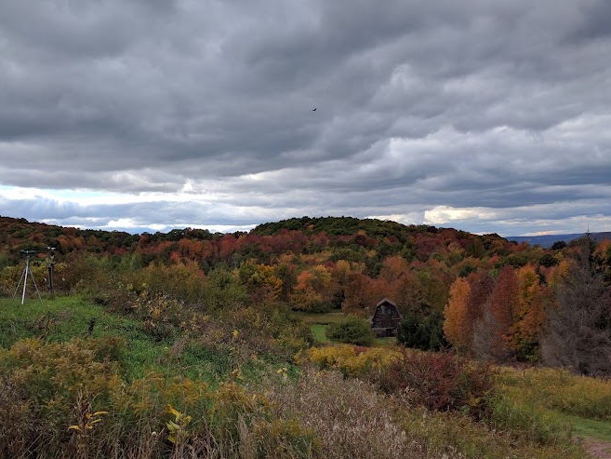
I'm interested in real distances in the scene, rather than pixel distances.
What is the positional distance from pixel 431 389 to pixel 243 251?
68453 mm

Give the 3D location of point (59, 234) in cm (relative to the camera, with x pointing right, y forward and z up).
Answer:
(-2582, 5585, -58)

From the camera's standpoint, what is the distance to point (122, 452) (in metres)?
4.00

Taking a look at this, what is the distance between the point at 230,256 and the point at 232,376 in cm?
6700

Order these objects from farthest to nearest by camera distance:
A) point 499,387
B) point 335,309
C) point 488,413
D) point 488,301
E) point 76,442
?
point 335,309
point 488,301
point 499,387
point 488,413
point 76,442

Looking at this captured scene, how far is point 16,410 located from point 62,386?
1.25 feet

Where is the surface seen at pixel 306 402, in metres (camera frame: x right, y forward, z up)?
(0.01, 5.25, -1.73)

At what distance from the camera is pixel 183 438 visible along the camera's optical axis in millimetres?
4041

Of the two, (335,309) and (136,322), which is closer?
(136,322)

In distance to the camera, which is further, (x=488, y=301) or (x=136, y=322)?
(x=488, y=301)

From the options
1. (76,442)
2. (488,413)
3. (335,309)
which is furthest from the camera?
(335,309)

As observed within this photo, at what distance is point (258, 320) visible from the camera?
13.0 meters

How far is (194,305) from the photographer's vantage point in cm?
1256

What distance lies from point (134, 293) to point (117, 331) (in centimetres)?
271

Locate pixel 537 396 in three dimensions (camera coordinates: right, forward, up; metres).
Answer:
(5.68, 13.06, -4.11)

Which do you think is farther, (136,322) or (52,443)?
(136,322)

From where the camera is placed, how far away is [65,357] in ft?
15.9

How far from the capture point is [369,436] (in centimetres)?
445

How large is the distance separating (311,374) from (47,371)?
367 centimetres

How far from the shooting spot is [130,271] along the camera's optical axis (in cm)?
1455

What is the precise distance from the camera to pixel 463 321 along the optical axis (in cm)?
4872

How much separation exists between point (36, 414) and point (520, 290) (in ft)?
152

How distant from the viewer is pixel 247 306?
55.0 ft
